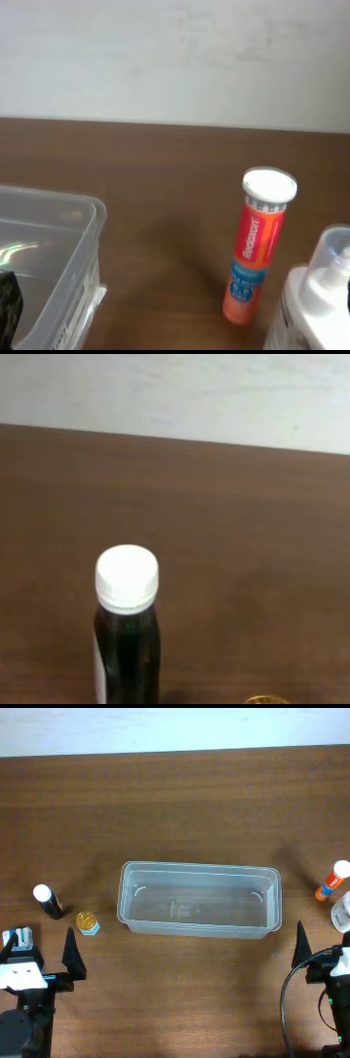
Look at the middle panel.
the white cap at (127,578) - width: 28 mm
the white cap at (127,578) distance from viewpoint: 202 mm
